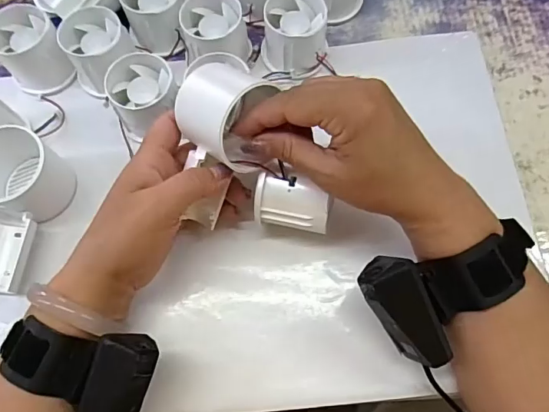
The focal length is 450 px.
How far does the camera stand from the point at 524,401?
0.828 ft

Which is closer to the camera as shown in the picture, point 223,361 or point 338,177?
point 338,177

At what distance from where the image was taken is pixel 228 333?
32.3 cm

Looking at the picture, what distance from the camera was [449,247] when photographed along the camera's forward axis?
257 mm

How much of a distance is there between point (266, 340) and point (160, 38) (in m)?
0.265

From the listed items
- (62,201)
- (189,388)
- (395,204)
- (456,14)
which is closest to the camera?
(395,204)

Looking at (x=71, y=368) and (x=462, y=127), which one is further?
(x=462, y=127)

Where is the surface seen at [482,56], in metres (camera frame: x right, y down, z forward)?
(0.181, -0.130, 0.388)

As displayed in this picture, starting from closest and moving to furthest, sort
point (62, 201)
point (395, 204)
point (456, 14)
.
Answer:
1. point (395, 204)
2. point (62, 201)
3. point (456, 14)

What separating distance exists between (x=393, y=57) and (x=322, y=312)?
23.1cm

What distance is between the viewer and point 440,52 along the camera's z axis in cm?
39.3

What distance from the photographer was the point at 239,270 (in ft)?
1.121

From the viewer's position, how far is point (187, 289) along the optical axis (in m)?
0.336

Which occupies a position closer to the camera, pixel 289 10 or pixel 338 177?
pixel 338 177

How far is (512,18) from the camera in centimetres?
40.2

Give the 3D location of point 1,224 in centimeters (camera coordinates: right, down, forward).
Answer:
(-20.5, 1.4, 33.8)

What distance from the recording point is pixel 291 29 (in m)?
0.364

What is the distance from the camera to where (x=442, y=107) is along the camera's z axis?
0.387 m

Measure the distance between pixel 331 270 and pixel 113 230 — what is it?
0.159m

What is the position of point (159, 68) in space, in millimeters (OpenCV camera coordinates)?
(-92, -110, 357)

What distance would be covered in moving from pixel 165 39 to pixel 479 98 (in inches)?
10.77

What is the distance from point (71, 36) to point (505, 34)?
1.227 ft

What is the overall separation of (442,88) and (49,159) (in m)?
0.329
